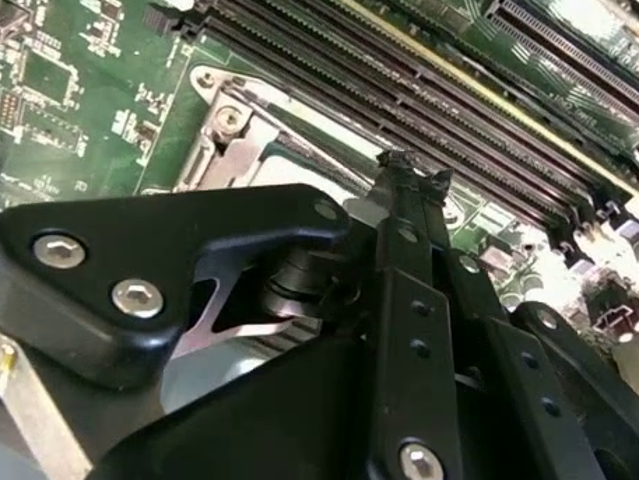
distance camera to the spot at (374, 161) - 7.2 inches
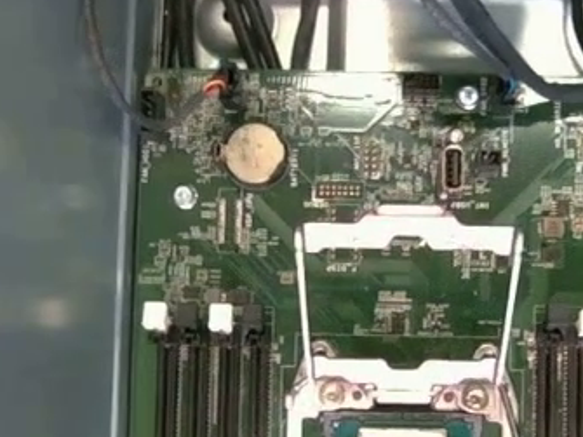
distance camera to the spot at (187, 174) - 9.5 inches
